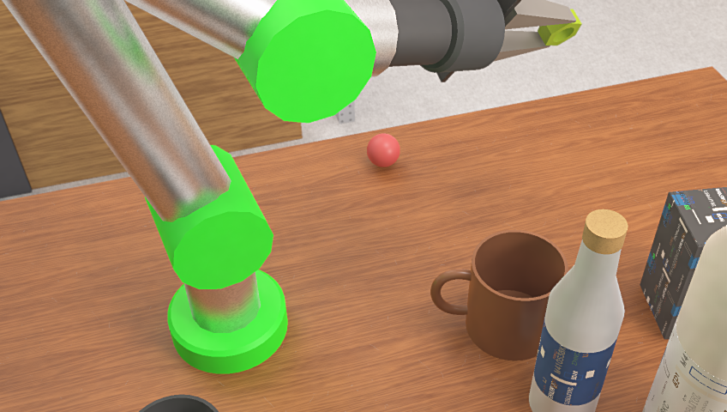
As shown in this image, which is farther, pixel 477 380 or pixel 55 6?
pixel 477 380

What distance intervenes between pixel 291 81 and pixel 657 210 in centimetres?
55.0

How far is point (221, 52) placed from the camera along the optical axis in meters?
2.125

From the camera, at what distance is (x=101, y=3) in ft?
1.802

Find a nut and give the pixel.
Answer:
[559, 32]

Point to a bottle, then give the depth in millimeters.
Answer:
(581,322), 660 millimeters

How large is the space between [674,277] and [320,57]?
424mm

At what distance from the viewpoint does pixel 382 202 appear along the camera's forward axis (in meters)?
0.976

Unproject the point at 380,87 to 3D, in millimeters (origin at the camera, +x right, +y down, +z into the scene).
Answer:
(50, -354, 2550)

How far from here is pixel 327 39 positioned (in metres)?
0.559

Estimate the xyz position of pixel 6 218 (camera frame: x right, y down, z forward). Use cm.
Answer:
(-40.7, 1.4, 96.9)

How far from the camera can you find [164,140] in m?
0.630

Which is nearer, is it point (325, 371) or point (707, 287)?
point (707, 287)

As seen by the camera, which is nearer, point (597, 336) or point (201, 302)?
point (597, 336)

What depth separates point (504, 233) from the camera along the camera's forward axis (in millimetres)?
813

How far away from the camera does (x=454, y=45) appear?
66.3 centimetres

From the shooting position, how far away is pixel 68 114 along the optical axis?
2.125 metres

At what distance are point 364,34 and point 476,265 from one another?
317 mm

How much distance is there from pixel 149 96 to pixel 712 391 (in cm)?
46.1
